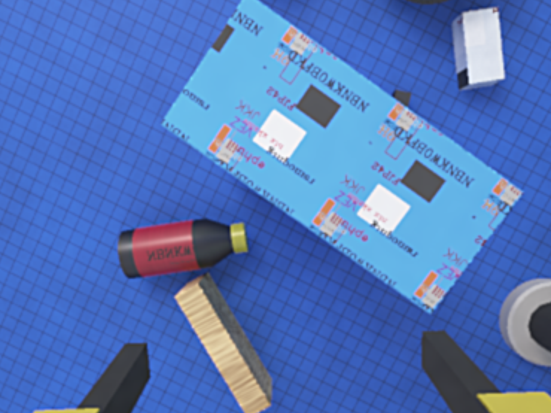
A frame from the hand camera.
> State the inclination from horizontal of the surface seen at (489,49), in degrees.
0 degrees
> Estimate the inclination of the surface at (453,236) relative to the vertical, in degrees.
90 degrees
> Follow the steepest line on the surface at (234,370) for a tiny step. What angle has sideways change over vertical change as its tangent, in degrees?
90 degrees
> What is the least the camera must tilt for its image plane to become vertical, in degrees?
87 degrees
